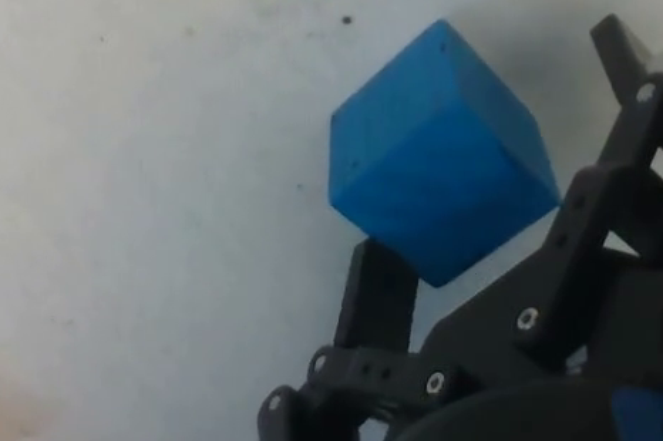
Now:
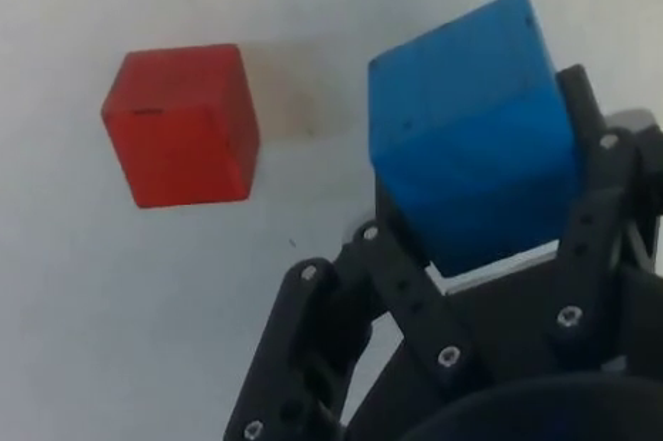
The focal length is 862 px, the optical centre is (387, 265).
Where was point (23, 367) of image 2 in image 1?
out of view
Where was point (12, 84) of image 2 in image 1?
out of view
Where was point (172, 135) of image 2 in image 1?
out of view
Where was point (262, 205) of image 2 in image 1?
out of view
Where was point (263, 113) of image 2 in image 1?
out of view
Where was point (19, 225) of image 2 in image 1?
out of view
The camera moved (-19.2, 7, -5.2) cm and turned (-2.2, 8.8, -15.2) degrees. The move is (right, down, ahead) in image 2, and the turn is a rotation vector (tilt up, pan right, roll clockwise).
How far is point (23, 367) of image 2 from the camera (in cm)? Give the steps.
Match in image 1: out of view, so can't triangulate
Estimated depth ~ 52.5 cm
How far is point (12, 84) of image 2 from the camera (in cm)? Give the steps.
Match in image 1: out of view, so can't triangulate
Estimated depth ~ 39.3 cm
